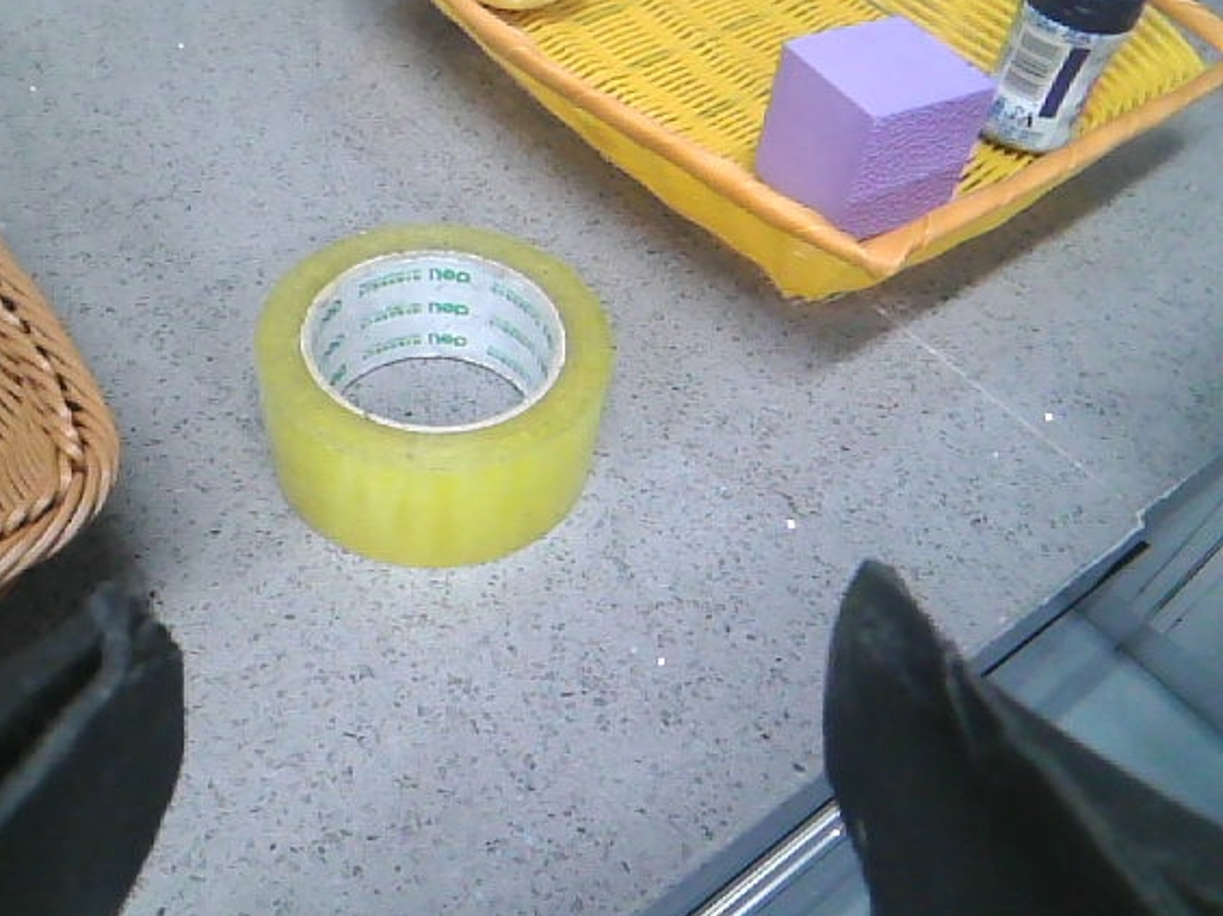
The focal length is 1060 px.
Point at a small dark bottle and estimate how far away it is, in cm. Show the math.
Position in the image: (1066, 57)
Endpoints: (1009, 38), (1104, 69)
Size in the image = √((1104 - 1009)² + (69 - 38)²) = 100 px
Actual size ≈ 4.1 cm
Depth = focal length × actual size / size in the image = 1060 × 4.1 / 100 = 43.5 cm
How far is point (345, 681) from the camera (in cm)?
30.3
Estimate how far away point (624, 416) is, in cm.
37.8
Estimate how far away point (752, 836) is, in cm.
28.8
